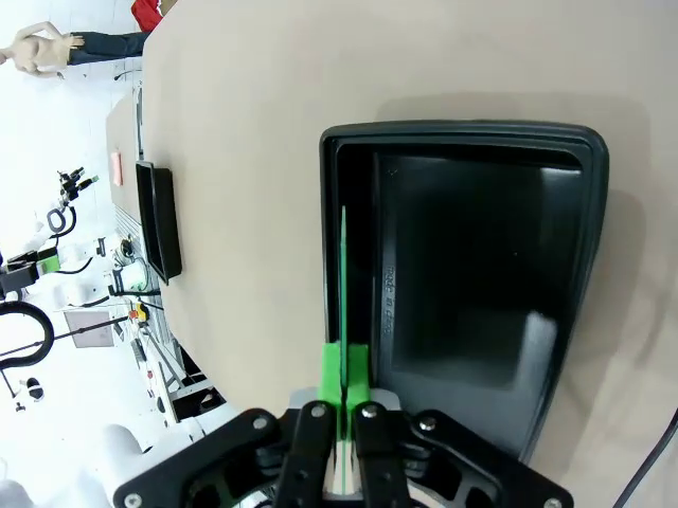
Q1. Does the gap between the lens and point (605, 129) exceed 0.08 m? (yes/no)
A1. yes

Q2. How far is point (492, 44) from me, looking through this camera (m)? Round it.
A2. 0.14 m

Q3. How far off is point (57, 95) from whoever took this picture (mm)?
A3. 2176 mm

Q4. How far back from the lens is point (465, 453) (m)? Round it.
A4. 0.09 m

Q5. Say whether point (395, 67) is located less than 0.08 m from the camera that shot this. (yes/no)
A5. no

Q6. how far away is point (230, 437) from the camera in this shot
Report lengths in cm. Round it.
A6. 9 cm

